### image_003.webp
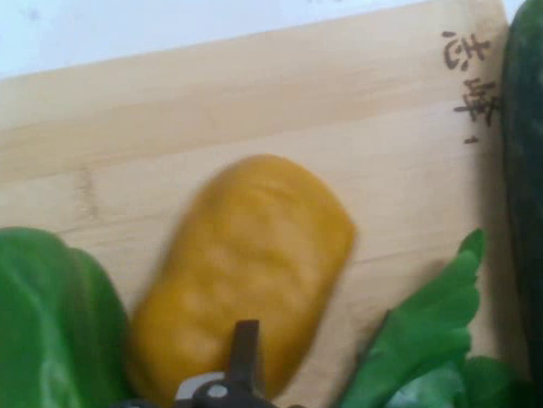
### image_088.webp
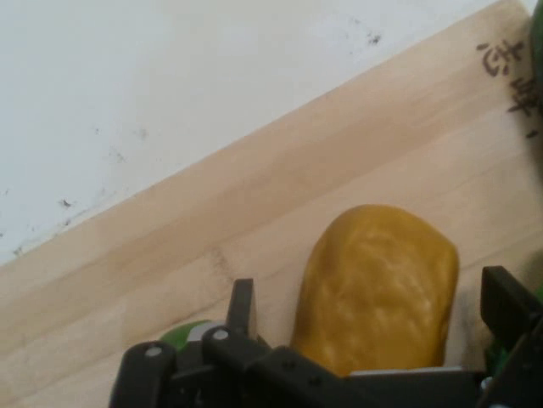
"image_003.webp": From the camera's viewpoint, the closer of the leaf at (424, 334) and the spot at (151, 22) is the leaf at (424, 334).
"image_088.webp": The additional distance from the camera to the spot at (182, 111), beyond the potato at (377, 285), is 0.09 meters.
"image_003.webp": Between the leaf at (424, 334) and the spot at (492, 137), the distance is 0.09 meters.
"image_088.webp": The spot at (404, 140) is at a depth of 0.24 meters.
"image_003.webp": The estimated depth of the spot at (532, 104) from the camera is 0.23 meters.
